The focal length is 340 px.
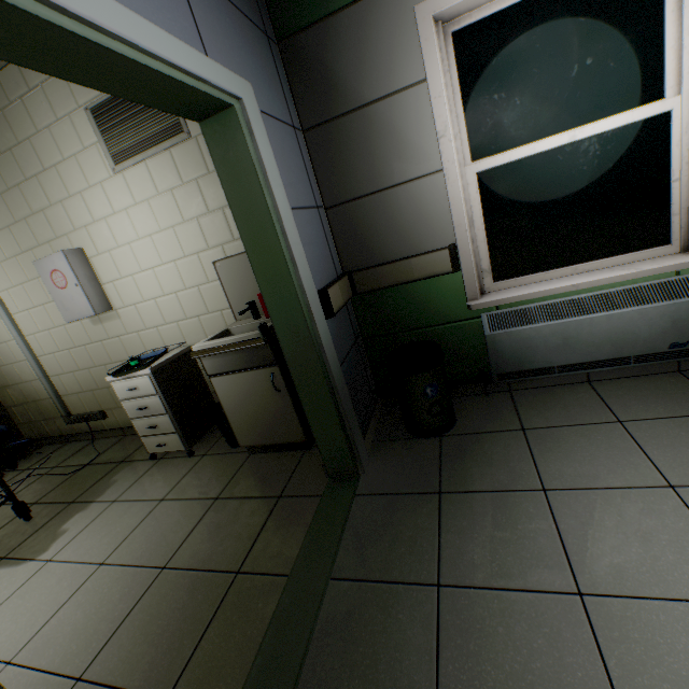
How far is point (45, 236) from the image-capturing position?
317cm

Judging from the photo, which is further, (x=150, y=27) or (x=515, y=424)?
(x=515, y=424)

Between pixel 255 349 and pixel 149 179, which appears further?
pixel 149 179

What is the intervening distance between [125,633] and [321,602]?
968 mm

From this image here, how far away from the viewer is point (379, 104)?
2117mm

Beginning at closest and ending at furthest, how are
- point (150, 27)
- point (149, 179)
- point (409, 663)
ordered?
point (150, 27) → point (409, 663) → point (149, 179)

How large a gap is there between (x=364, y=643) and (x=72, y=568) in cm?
195

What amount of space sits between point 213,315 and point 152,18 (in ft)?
6.92

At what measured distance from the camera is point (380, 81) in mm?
2070

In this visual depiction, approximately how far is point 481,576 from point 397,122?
243 centimetres

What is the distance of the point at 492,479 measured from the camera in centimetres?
184

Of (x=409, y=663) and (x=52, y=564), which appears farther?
(x=52, y=564)

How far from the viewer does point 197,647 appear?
145cm

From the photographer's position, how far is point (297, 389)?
78.4 inches

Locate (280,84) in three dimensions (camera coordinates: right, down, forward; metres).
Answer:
(-0.39, -1.57, 2.08)

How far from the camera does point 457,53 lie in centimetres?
207

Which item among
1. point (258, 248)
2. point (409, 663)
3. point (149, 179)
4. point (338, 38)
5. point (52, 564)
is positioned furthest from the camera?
point (149, 179)

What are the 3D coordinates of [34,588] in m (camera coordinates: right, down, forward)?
(-1.84, 1.45, 2.05)

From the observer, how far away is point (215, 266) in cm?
282

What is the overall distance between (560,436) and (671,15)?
2.28 meters

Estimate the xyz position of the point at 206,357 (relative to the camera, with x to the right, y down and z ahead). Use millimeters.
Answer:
(-987, 96, 2459)

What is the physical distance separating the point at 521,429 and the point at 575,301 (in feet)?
2.89

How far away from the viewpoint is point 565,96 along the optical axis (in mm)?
2014
